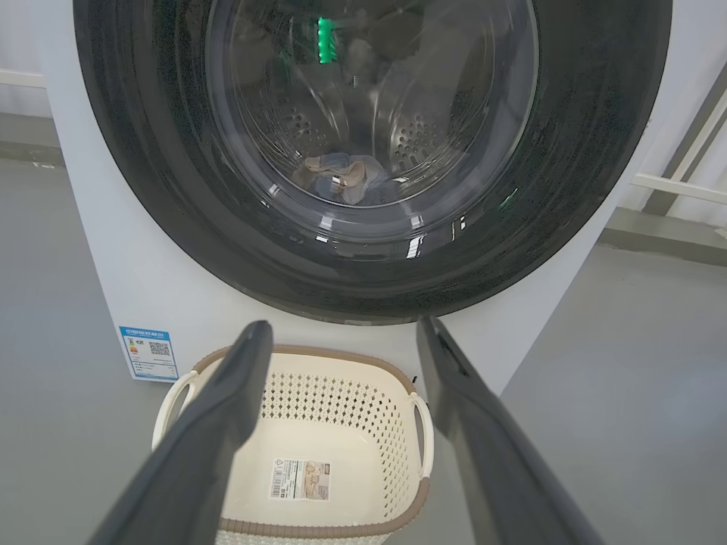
Q: Am I right that the spot at pixel (67, 230) is closer to the camera than the spot at pixel (506, 327), or not? Write 1 for yes and 0 for no.
A: 0
Q: Compute the depth difference, the spot at pixel (601, 348) minus the spot at pixel (129, 245). (in centimeters)
A: Approx. 40.5 cm.
Q: Does the spot at pixel (314, 523) lie beyond 90 cm of the camera? Write 1 for yes and 0 for no.
A: 0
Q: I want to know how far the spot at pixel (73, 401) is from the camera. (in centimeters)
A: Approx. 50.8 cm.
Q: How far is the spot at pixel (416, 70) from where the picture was taken? (in centimeters)
A: Approx. 32.5 cm.
